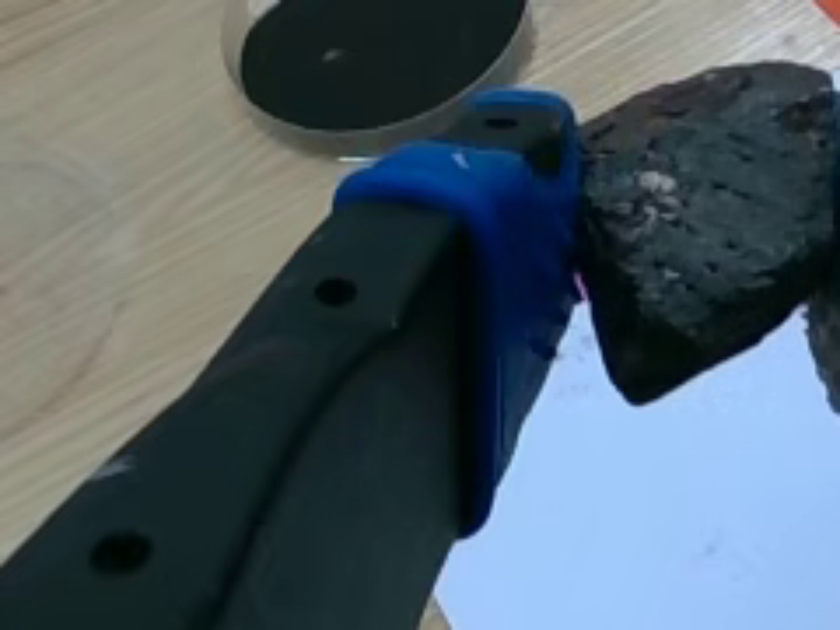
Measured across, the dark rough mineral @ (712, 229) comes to 0.026 m.
